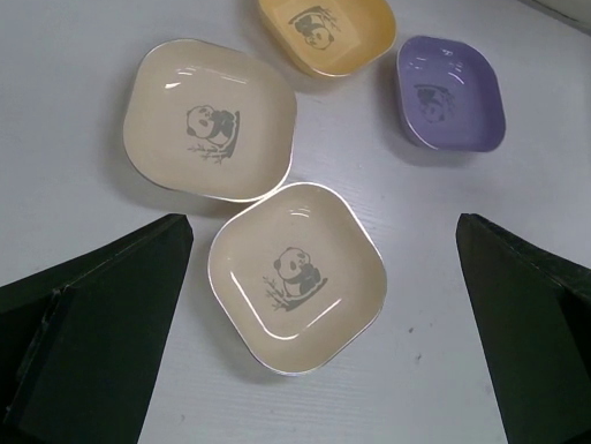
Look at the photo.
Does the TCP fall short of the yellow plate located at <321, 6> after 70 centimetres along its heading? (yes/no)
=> No.
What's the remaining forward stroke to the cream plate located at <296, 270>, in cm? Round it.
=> Roughly 11 centimetres.
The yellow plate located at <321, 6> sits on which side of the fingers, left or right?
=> Left.
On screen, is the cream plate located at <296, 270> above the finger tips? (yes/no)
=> No.
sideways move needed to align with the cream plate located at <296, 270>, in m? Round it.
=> Left: 0.03 metres.
